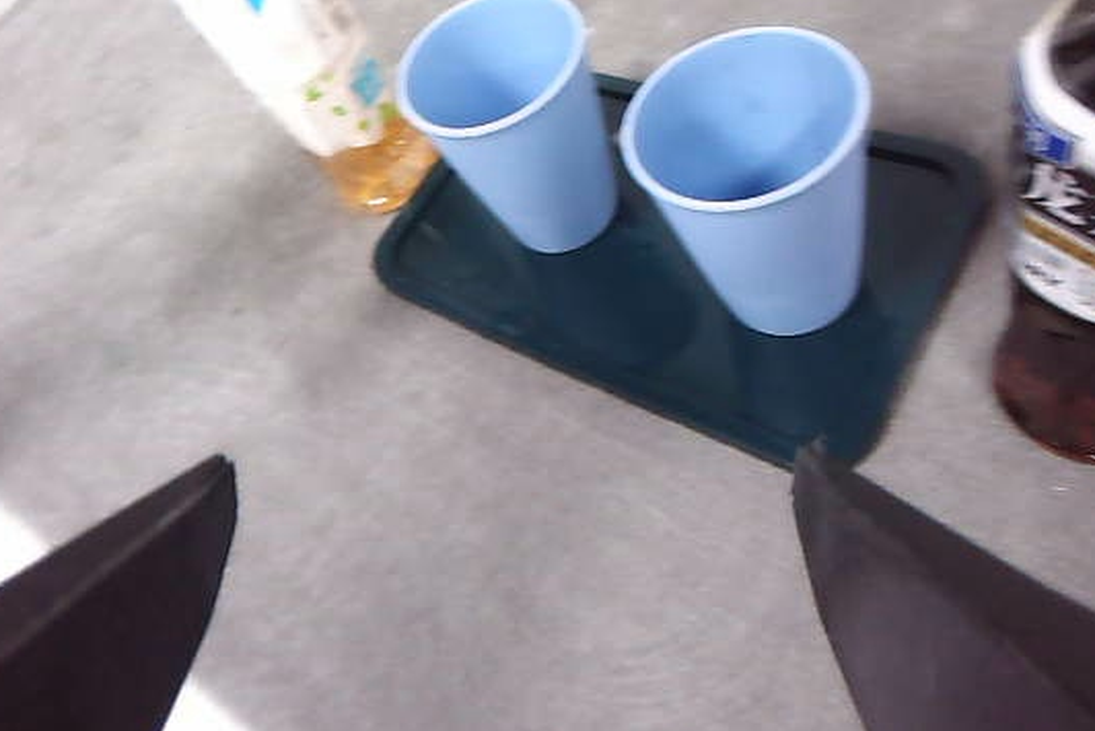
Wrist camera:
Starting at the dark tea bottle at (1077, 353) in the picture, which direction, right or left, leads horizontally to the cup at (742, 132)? left
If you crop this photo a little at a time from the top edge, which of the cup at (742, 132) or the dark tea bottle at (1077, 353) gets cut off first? the cup
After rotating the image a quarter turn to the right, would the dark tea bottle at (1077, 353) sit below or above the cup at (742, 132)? below
